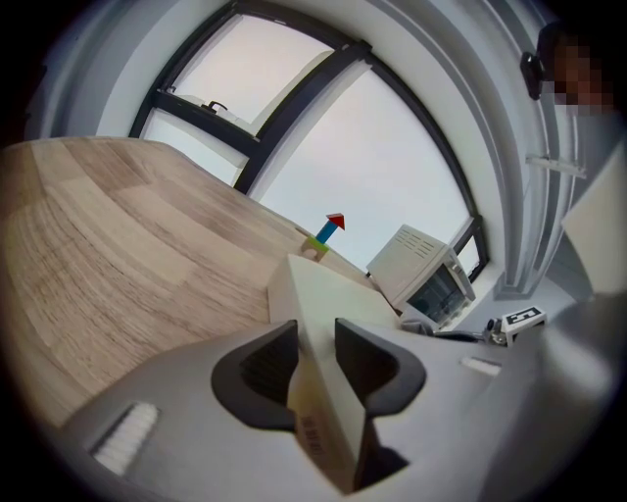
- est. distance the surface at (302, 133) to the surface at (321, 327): 877 millimeters
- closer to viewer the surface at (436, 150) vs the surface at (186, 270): the surface at (186, 270)
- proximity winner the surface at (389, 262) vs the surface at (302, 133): the surface at (389, 262)
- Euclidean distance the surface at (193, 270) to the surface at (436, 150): 1348 millimeters
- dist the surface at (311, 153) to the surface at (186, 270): 805 millimeters
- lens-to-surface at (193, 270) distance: 132 millimeters
